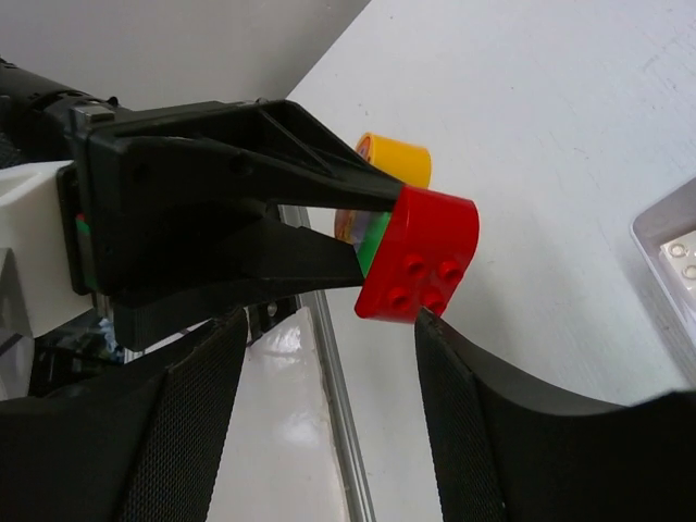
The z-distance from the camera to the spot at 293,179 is 0.159m.
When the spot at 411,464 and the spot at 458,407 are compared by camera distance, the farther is the spot at 411,464.
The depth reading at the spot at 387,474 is 0.406m.
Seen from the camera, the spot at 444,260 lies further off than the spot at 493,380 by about 0.080m.
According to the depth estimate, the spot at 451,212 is 0.163m from the camera.
